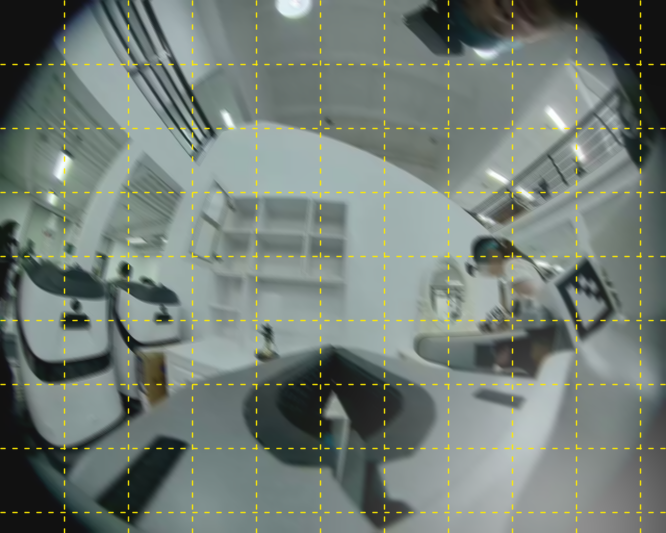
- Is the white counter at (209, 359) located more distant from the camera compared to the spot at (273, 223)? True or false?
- False
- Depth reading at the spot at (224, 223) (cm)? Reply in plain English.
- The camera depth at the spot at (224, 223) is 108 cm.
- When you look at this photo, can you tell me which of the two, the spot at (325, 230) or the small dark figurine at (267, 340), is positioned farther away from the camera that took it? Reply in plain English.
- Comparing the spot at (325, 230) with the small dark figurine at (267, 340), the object at greater depth is the spot at (325, 230).
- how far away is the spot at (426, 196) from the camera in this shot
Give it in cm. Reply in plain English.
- From the viewpoint of this photo, the spot at (426, 196) is 154 cm away.
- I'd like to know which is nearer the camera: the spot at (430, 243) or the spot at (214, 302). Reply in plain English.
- Comparing the spot at (430, 243) with the spot at (214, 302), the nearer to the camera is the spot at (214, 302).
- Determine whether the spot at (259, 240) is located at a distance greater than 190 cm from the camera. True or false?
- False
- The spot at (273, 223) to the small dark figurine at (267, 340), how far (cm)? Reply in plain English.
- The small dark figurine at (267, 340) lies at a distance from the spot at (273, 223) of about 100 cm.
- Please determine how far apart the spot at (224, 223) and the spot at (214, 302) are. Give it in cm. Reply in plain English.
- distance from the spot at (224, 223) to the spot at (214, 302) is roughly 62 cm
